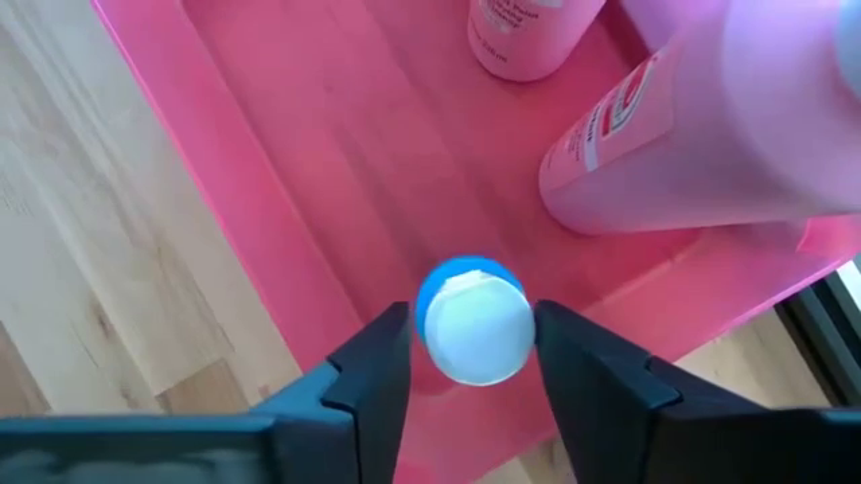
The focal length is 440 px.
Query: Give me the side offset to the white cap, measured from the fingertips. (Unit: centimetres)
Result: 0.3cm to the left
